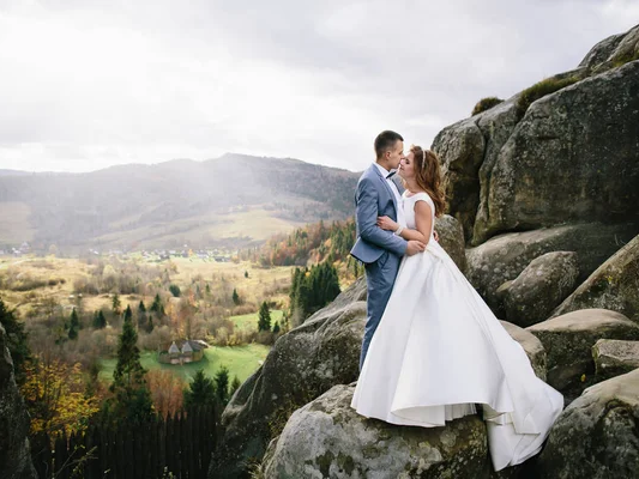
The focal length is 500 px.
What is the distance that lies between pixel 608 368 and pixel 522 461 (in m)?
2.10

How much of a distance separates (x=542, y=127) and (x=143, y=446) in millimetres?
11662

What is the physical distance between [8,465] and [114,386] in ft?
125

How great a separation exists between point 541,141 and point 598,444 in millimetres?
9417

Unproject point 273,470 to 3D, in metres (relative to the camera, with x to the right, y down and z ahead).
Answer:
(-0.45, 2.28, 4.95)

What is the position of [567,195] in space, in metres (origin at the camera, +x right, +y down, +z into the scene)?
(5.98, -1.05, 12.11)

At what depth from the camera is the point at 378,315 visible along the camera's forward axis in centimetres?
531

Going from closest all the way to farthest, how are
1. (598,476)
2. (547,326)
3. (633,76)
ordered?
(598,476), (547,326), (633,76)

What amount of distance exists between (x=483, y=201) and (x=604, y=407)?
987 cm

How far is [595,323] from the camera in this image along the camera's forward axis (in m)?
7.04

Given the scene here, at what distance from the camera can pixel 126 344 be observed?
4323 centimetres

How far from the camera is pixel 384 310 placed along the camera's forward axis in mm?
5180

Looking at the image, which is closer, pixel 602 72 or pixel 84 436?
pixel 84 436

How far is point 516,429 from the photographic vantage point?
189 inches

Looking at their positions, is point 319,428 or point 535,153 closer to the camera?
point 319,428

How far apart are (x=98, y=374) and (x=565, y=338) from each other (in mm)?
65647

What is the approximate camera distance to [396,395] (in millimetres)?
4466

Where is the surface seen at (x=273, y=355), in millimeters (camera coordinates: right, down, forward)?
(-848, 2157, 9359)

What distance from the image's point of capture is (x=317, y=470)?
4605 millimetres

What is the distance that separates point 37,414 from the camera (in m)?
30.5

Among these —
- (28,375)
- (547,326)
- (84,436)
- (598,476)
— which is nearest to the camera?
(598,476)

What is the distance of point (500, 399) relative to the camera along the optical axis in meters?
4.58
